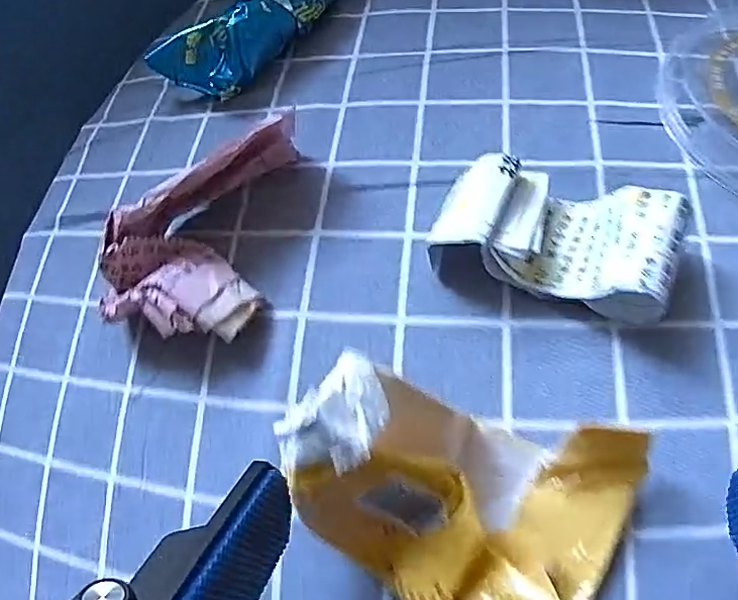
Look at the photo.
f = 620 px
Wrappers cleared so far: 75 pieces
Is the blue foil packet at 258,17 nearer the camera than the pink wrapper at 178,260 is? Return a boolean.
false
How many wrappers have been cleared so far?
So far, 75 pieces have been cleared.
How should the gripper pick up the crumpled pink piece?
Pinch it lightly from above.
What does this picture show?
Several crumpled wrappers and scraps lie on a grey cloth with a white grid pattern, with parts of a gripper at the edge.
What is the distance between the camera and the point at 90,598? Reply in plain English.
It's about 7.1 cm away.
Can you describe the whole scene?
A grey surface with white grid lines holds a shiny blue packet, a crumpled pink piece, a curled white printed strip and a torn yellow wrapper. A clear round plastic item is partly visible at the upper right. Blue and black gripper parts show near the bottom left and at the right edge.
